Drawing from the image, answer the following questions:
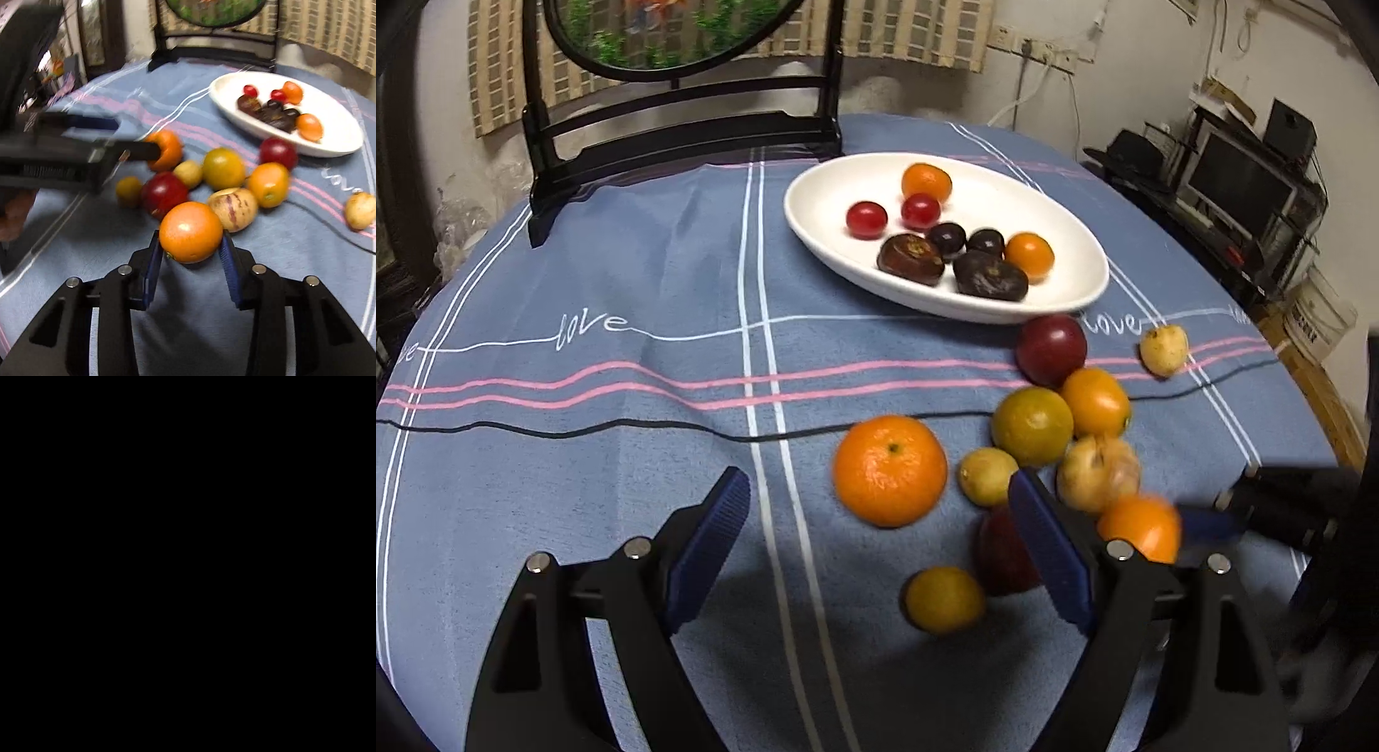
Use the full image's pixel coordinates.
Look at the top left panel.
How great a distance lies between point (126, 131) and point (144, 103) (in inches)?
3.19

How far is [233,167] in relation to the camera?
0.146m

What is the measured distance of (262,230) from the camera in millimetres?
138

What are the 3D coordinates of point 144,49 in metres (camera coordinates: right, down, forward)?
(-0.374, -1.152, 1.171)

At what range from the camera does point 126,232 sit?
14.6 cm

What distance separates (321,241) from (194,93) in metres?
0.297

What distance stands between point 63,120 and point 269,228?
21.2 centimetres

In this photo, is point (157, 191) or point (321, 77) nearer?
point (157, 191)

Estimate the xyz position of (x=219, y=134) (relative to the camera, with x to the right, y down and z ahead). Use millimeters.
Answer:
(39, -67, 219)

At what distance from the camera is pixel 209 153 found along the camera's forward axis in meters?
0.156

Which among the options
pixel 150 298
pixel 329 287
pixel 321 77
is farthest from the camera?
pixel 321 77

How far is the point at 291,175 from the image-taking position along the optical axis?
17.1 centimetres

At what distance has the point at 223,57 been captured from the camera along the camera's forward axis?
0.392 metres

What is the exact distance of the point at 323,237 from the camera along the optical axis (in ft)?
0.411

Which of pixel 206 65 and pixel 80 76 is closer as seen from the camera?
pixel 206 65

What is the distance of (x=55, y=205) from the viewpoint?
17.0 centimetres

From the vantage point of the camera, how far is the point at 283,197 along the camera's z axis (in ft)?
0.423

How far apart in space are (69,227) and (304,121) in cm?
29.2

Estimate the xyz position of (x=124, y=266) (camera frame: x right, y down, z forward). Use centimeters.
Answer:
(-3.0, 3.7, 7.8)

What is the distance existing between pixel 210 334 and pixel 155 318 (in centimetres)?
3.9

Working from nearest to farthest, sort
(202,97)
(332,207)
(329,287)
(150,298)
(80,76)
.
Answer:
(150,298)
(329,287)
(332,207)
(202,97)
(80,76)

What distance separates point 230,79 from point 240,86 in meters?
0.024

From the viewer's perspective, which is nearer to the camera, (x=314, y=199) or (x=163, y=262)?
(x=163, y=262)
